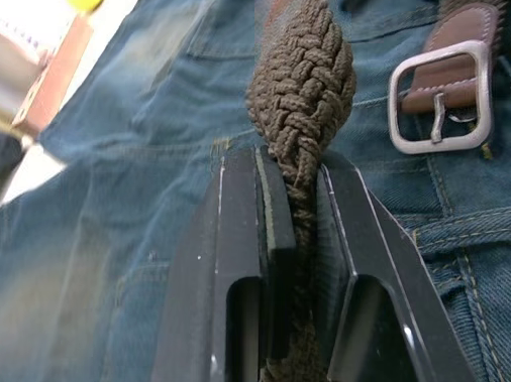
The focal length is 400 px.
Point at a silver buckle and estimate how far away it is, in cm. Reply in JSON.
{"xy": [478, 49], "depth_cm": 16.0}
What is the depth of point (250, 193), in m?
0.07
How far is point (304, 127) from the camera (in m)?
0.08
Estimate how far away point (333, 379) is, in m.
0.07
